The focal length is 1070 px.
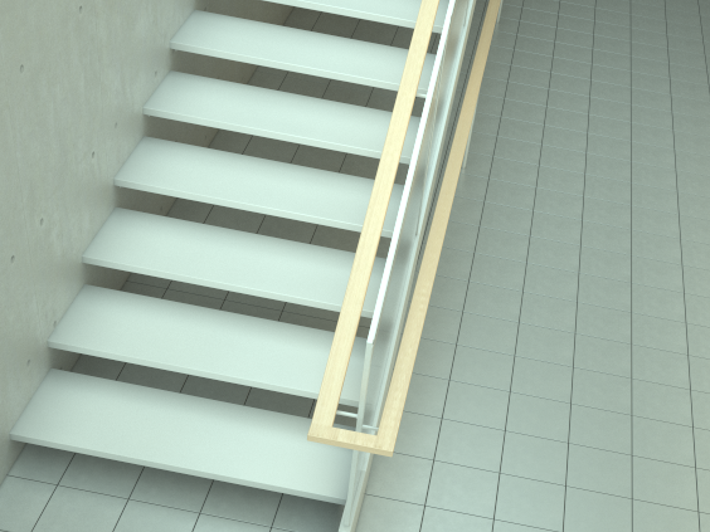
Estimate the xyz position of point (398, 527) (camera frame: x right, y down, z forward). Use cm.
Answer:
(19, 115, 467)

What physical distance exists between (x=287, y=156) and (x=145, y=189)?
193cm

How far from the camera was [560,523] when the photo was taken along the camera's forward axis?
478cm

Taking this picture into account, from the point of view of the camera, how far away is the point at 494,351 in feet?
19.3

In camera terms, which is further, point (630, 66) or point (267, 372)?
point (630, 66)

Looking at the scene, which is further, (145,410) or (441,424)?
(441,424)

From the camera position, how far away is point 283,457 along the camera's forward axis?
4.74 meters

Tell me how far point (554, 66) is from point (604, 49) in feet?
2.20

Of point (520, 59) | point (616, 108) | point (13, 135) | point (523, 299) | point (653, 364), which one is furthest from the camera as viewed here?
point (520, 59)

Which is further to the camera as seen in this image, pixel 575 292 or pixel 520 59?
pixel 520 59

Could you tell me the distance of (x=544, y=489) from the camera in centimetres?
497

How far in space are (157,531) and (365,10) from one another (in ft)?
11.1

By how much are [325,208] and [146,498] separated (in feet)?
5.89

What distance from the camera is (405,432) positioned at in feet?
17.2

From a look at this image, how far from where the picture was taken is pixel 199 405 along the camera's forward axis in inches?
196

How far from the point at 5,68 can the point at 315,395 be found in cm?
179

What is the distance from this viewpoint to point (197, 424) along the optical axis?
487 centimetres

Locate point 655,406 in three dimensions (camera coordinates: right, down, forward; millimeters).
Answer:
(1583, 728, 5598)

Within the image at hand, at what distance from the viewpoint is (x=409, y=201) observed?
4.57m

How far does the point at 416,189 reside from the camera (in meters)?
4.83

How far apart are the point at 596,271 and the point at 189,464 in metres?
3.11

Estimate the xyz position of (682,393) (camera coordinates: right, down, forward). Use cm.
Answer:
(176, 67, 572)

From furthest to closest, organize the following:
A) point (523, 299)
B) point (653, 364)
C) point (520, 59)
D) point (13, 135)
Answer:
1. point (520, 59)
2. point (523, 299)
3. point (653, 364)
4. point (13, 135)
